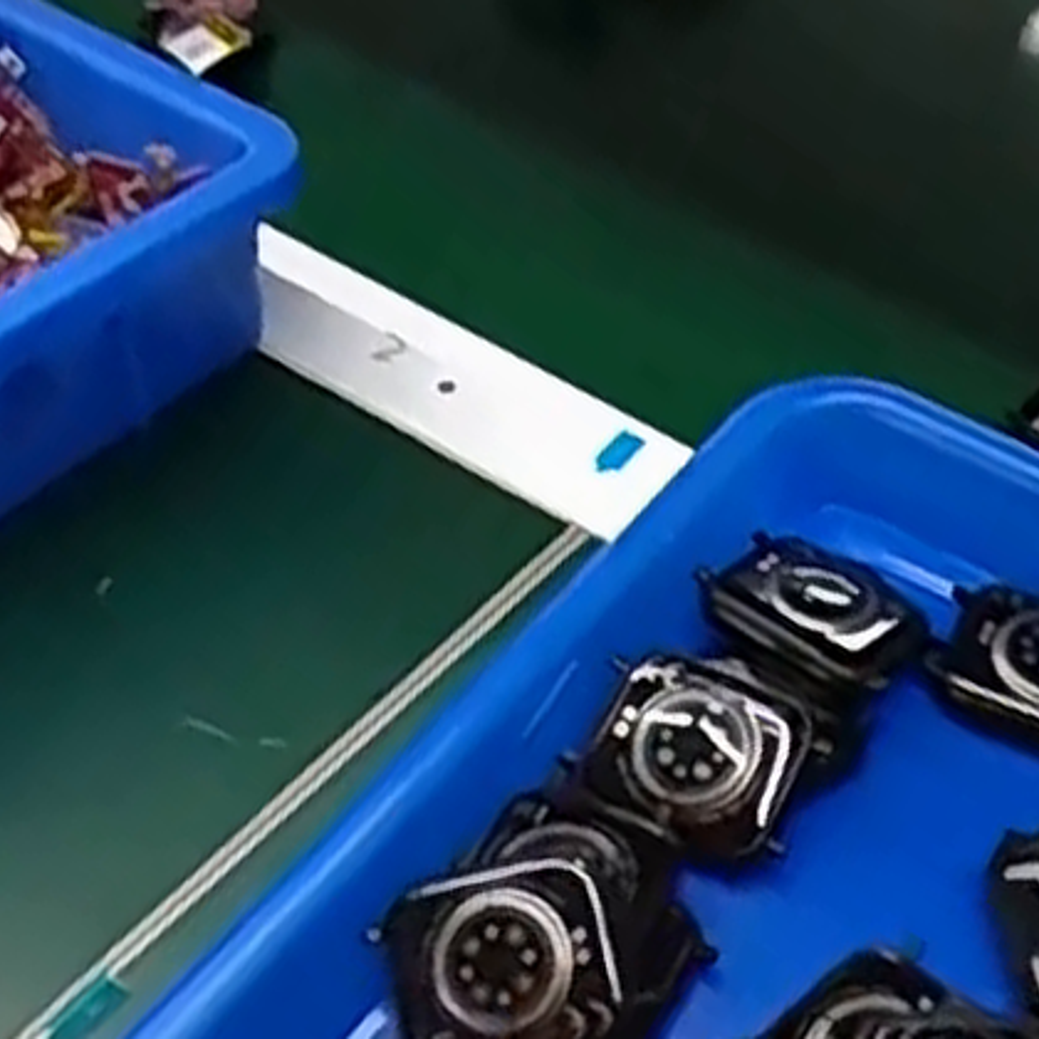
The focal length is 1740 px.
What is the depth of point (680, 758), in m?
0.330
